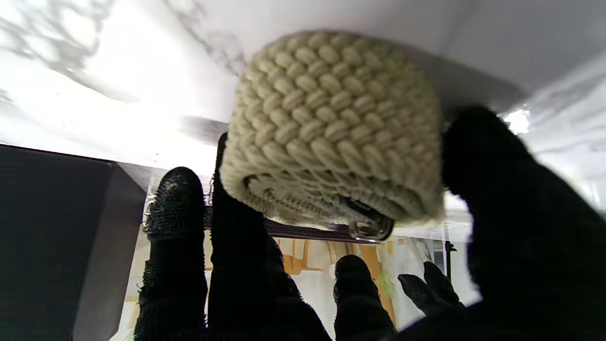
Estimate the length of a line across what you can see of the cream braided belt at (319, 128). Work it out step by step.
Real size ≈ 5.0 cm
Edges: (233, 112), (440, 152)
Size in the image = √((440 − 233)² + (152 − 112)²) = 211 px
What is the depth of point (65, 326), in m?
0.146
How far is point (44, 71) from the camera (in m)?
0.079
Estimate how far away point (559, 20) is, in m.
0.050
